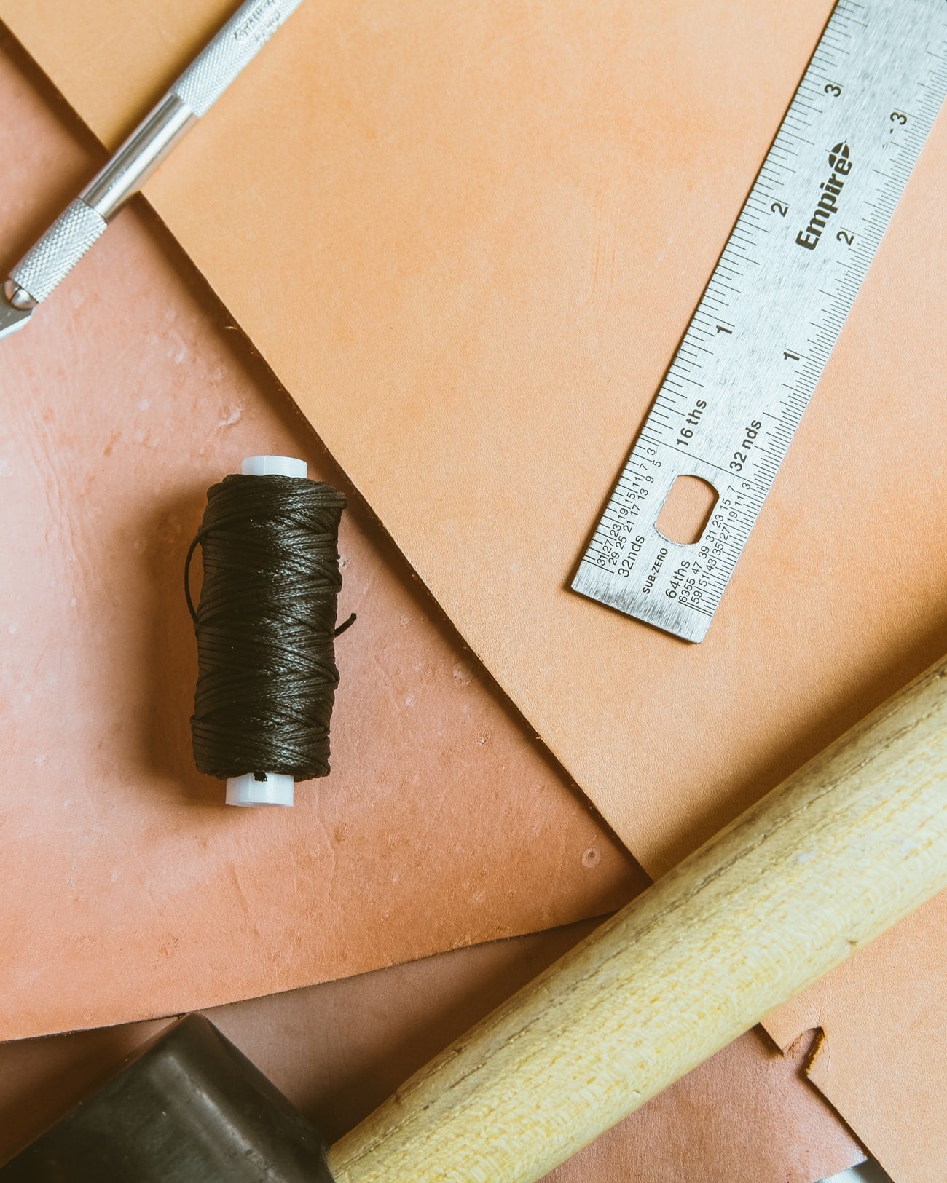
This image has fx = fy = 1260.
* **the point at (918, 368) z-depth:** 25.1 cm.
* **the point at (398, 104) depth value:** 24.8 cm.
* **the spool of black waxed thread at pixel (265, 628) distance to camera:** 23.4 cm.
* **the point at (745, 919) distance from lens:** 22.1 cm.
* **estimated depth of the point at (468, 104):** 24.8 cm.
